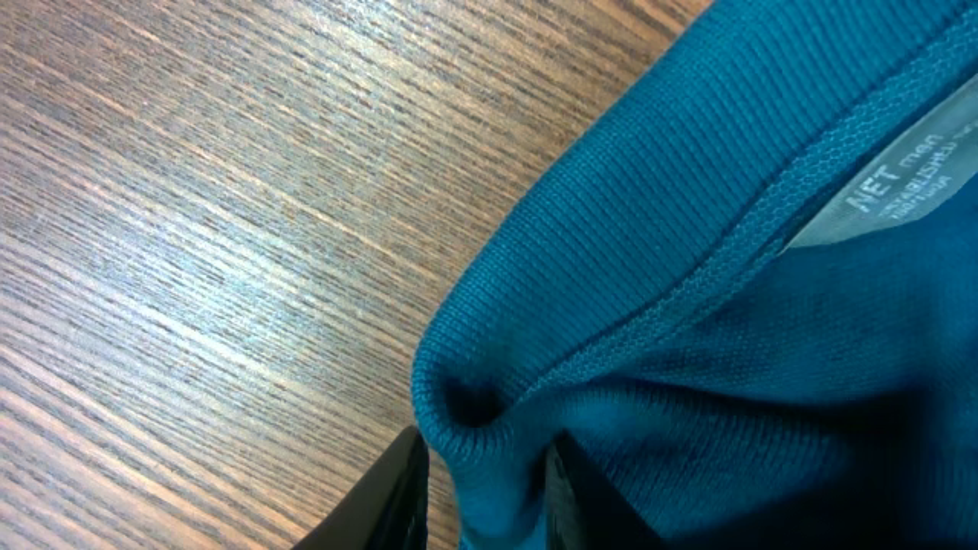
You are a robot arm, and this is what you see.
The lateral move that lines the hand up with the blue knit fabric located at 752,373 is 0.048 m to the right.
